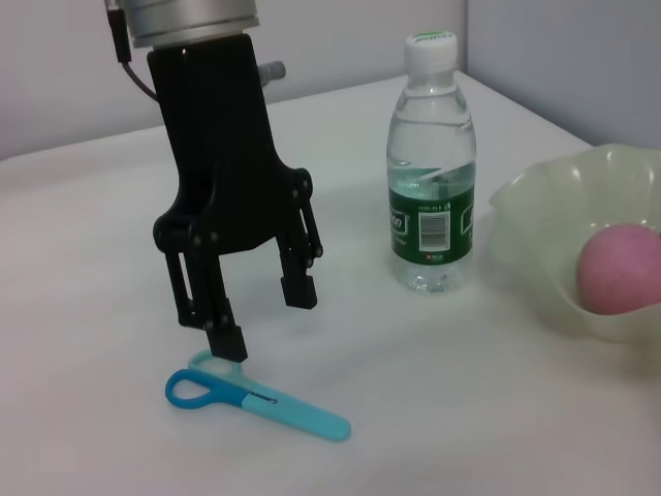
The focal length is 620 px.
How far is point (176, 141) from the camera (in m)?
0.31
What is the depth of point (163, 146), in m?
0.73
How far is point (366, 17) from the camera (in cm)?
82.4
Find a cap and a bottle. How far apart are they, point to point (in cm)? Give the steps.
Cap: at (432, 52), depth ~ 37.4 cm
Bottle: at (430, 154), depth ~ 40.3 cm
Offset in the image plane ~ 5.6 cm
Depth offset = 40.3 - 37.4 = 2.9 cm
Total distance = sqrt(offset in the image plane**2 + depth offset**2) = sqrt(5.6**2 + 2.9**2) = 6.3 cm
